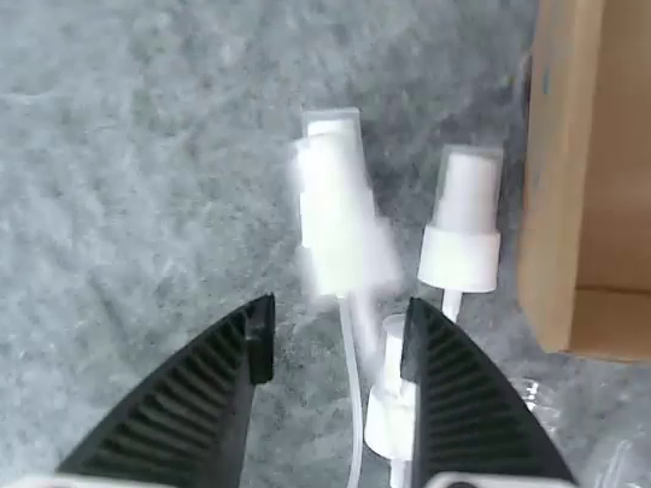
Please report the distance between the lens and the surface at (23, 250). I need it in centimetres. Tell me briefly.

Looks like 21.1 cm.

Please report the distance between the lens and the surface at (626, 128). I need it in centimetres. Tell me briefly.

Looks like 16.9 cm.

Please report the distance between the lens and the surface at (308, 406). I need it in centimetres. Tell me briefly.

Looks like 19.8 cm.

Please report the distance between the lens and the surface at (582, 425). I need it in centimetres. Tell me briefly.

Looks like 18.4 cm.

Please report the distance between the lens and the surface at (369, 335). I need it in centimetres. Tell me briefly.

Looks like 18.9 cm.

